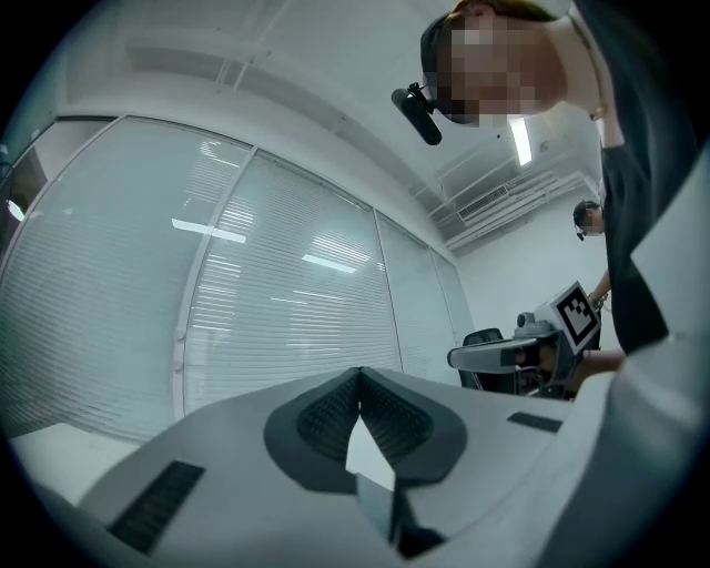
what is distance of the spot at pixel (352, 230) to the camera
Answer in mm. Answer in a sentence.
Seen from the camera, the spot at pixel (352, 230) lies at a depth of 1162 millimetres.
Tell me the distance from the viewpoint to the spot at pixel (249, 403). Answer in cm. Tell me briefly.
The spot at pixel (249, 403) sits 6.0 centimetres from the camera.
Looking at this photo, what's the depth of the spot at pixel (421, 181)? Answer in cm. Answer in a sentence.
In this image, the depth of the spot at pixel (421, 181) is roughly 216.3 centimetres.
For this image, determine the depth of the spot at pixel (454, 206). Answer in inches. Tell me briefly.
The depth of the spot at pixel (454, 206) is 99.5 inches.
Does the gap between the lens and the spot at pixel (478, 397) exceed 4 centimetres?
Yep
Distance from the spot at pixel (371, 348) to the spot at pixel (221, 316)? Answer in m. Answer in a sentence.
The actual distance between the spot at pixel (221, 316) and the spot at pixel (371, 348) is close to 0.721 metres.
